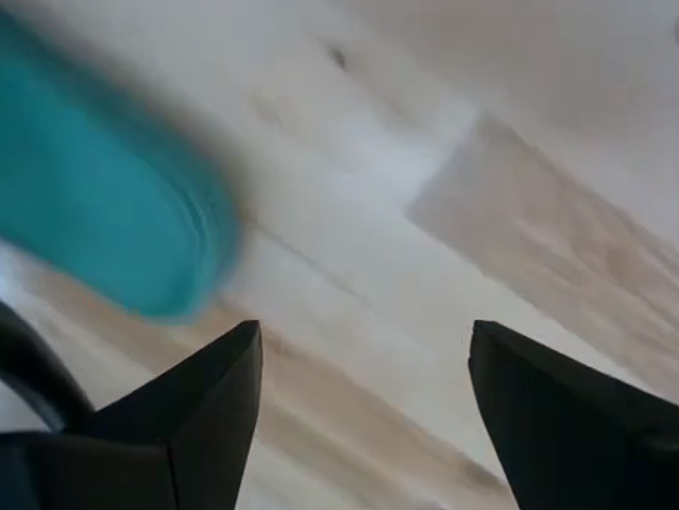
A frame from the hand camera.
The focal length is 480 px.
Checking: how far is the spot at pixel (295, 92) from my camera right now?
Approximately 16.9 cm.
Work out how far the spot at pixel (625, 92) is from the spot at pixel (61, 61).
Approximately 20.3 cm.
Could you estimate how far the spot at pixel (61, 61) is from the camera?
Approximately 18.6 cm.
16 cm: is the spot at pixel (24, 258) farther than that from the camera? True or false?
True.
The spot at pixel (625, 92) and the spot at pixel (128, 115): which of them is farther from the lens?
The spot at pixel (128, 115).
Tell me how far into the scene the spot at pixel (227, 186) sits, measured from the camera.
Approximately 19.6 cm.
